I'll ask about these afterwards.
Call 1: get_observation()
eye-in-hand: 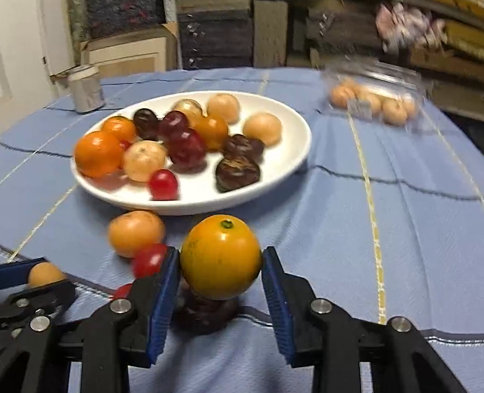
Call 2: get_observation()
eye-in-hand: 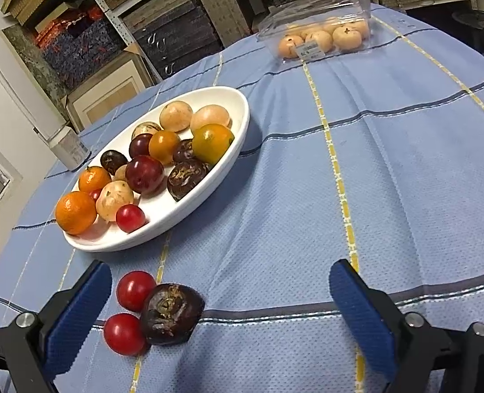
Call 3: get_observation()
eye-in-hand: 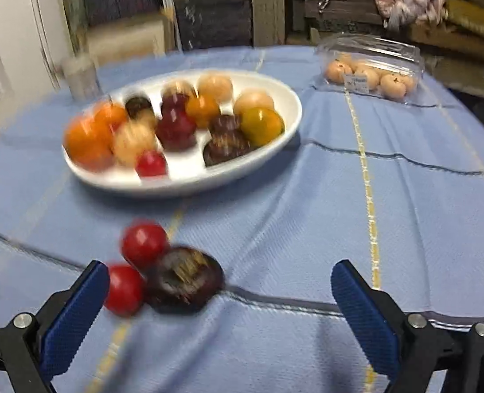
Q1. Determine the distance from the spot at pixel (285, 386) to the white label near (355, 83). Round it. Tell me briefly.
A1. That's roughly 39 cm.

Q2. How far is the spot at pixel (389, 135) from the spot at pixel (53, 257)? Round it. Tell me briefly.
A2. 36 cm

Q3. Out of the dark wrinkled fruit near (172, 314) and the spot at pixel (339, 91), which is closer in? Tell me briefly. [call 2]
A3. It looks like the dark wrinkled fruit near (172, 314) is nearer.

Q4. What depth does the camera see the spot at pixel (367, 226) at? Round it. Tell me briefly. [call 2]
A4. The spot at pixel (367, 226) sits about 16 cm away.

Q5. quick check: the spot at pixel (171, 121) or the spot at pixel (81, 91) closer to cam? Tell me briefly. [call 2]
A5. The spot at pixel (171, 121) is in front.

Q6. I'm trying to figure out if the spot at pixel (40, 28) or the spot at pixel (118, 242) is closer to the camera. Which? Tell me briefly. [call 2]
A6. Closer: the spot at pixel (118, 242)

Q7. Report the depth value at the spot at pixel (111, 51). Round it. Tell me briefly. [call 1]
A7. Approximately 124 cm.

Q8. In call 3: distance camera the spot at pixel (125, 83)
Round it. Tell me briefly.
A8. Looks like 49 cm.

